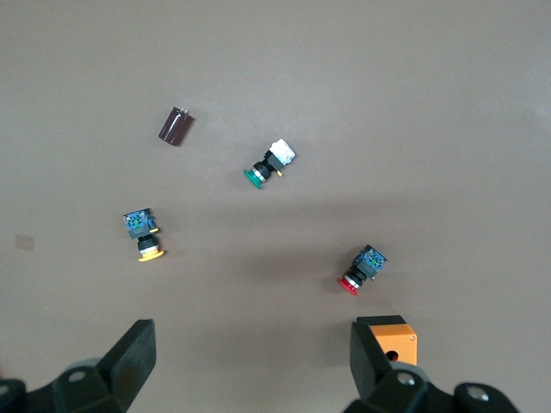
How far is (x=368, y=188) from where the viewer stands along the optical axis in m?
0.524

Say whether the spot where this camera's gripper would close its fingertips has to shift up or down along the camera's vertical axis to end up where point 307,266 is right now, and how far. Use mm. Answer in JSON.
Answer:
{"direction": "down", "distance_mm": 36}

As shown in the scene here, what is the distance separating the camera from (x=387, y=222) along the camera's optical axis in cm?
53.3

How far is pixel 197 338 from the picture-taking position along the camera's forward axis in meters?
0.567

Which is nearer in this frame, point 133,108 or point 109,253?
point 133,108

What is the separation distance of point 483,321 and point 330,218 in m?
0.319

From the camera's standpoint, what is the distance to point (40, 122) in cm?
51.1

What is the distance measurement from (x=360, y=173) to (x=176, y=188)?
0.949 ft

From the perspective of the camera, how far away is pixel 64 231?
539 mm

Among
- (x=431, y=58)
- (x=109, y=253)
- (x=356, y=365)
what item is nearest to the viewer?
(x=356, y=365)

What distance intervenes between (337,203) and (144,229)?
301 mm

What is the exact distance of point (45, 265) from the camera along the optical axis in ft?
1.797

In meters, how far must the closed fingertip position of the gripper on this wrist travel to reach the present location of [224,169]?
0.384

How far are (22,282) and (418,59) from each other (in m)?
0.729

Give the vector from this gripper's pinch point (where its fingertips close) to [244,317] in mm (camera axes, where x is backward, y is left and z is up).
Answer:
(-397, 46, -124)

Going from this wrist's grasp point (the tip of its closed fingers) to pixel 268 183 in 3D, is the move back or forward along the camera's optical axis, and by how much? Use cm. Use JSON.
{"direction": "forward", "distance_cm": 36.0}

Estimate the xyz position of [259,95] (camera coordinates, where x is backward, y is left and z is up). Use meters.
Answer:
(-0.503, 0.027, 0.171)

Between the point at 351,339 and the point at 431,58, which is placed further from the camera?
the point at 431,58

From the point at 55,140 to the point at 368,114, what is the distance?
486mm

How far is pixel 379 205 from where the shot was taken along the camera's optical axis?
529 mm

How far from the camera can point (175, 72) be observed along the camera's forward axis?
1.636 feet

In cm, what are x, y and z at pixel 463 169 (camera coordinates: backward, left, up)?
(-51.9, -29.2, 6.0)

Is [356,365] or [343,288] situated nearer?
[356,365]

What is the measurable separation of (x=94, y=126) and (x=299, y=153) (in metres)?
0.320

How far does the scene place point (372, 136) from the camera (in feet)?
1.679

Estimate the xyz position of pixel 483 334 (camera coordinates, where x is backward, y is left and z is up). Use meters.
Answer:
(-0.563, -0.351, -0.216)

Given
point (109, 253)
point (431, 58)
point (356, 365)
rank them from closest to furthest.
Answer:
point (356, 365)
point (431, 58)
point (109, 253)
